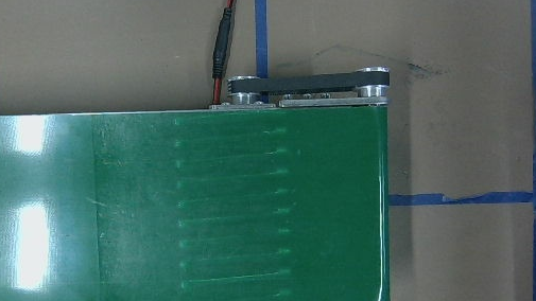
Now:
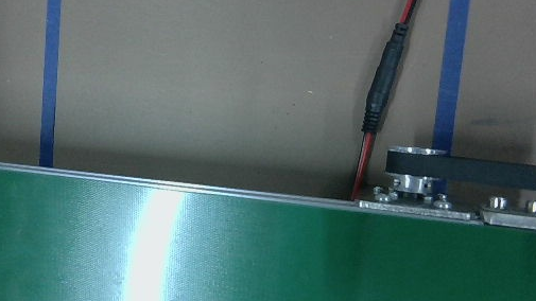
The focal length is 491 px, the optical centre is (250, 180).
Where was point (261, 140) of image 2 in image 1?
[148, 91]
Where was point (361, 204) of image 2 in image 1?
[212, 106]
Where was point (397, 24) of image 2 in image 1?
[225, 8]
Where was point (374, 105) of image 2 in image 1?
[218, 59]
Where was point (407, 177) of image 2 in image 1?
[240, 94]
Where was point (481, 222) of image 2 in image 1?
[278, 108]
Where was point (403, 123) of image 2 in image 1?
[238, 69]
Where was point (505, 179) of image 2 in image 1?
[290, 86]
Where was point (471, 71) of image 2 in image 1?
[273, 34]
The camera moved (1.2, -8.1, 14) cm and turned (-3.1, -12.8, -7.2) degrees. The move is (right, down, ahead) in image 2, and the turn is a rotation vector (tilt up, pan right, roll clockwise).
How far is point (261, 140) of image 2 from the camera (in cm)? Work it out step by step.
In image 1: (148, 91)
Lens distortion: small
Without the rotation = (148, 91) rotated by (3.1, 12.8, 7.2) degrees = (272, 60)
Parallax in y = 60 - 140 = -80 px
Pixels from centre = 60 - 180 = -120 px
Depth = (focal length * move down - pixels from centre * move ahead) / parallax = (491 * (-8.1) - (-120) * 14) / (-80) = (-3977.1 - (-1680)) / (-80) = -2297.1 / (-80) = 28.7 cm
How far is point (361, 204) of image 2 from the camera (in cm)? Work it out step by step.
In image 1: (212, 106)
Lens distortion: small
Without the rotation = (212, 106) rotated by (3.1, 12.8, 7.2) degrees = (334, 80)
Parallax in y = 80 - 204 = -124 px
Pixels from centre = 80 - 180 = -100 px
Depth = (focal length * move down - pixels from centre * move ahead) / parallax = (491 * (-8.1) - (-100) * 14) / (-124) = (-3977.1 - (-1400)) / (-124) = -2577.1 / (-124) = 20.8 cm
